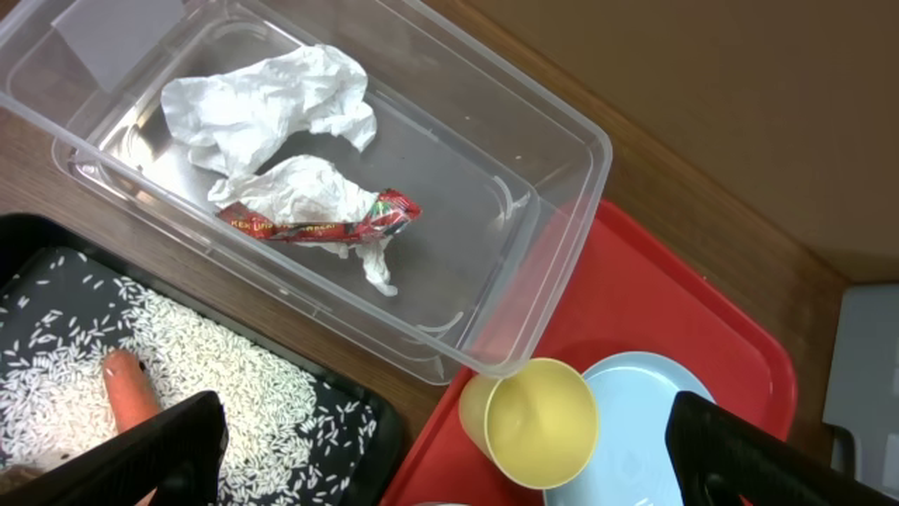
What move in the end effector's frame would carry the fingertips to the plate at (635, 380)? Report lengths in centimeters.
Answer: right 16.2 cm, then down 20.0 cm, then forward 23.6 cm
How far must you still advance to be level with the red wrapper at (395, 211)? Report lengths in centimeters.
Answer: roughly 21.3 cm
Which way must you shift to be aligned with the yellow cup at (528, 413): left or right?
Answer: right
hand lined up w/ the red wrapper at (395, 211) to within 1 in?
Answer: nope
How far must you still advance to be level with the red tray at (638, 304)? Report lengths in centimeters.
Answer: roughly 28.3 cm
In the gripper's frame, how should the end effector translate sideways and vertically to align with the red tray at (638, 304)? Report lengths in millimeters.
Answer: right 173 mm, then down 152 mm
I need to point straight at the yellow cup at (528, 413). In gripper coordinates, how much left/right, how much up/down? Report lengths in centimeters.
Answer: right 5.7 cm, then down 17.6 cm
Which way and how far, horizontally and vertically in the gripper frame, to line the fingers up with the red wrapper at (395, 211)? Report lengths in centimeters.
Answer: left 3.6 cm, then down 3.5 cm
